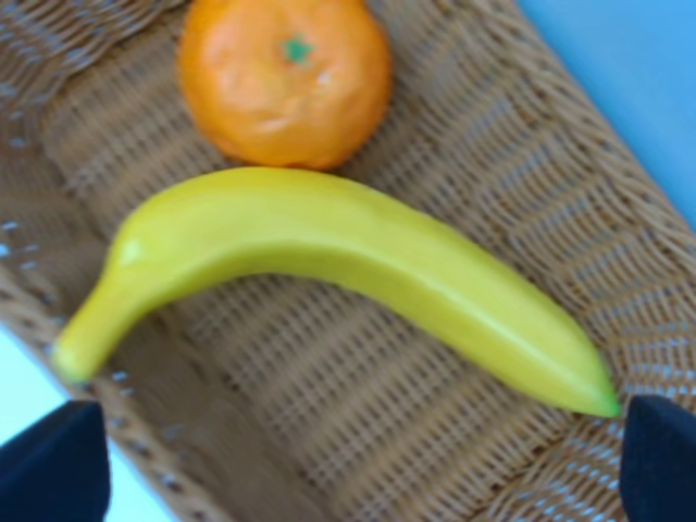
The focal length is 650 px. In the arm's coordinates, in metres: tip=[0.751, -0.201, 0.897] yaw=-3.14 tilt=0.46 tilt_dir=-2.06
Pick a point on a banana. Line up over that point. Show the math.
Banana: pixel (348, 262)
Spot straight below the gripper: (272, 343)
Error right in the picture ≈ 0.022 m
Error up in the picture ≈ 0.033 m
Picture right, in the arm's axes = (cos(yaw), sin(yaw)) = (cos(-3.14), sin(-3.14)) = (-1.000, -0.002)
Picture up, in the arm's axes = (-sin(yaw), cos(yaw)) = (0.002, -1.000)
Move = error right × picture right + error up × picture up = 0.022 × (-1.000, -0.002) + 0.033 × (0.002, -1.000) = (-0.022, -0.033) m
Target = tip + move = (0.751, -0.201) + (-0.022, -0.033) = (0.729, -0.234) m
Distance to move = √((-0.022)² + (-0.033)²) = 0.040 m
Lined up before moving (within 0.02 m)? 0.040 ≥ 0.02, so no
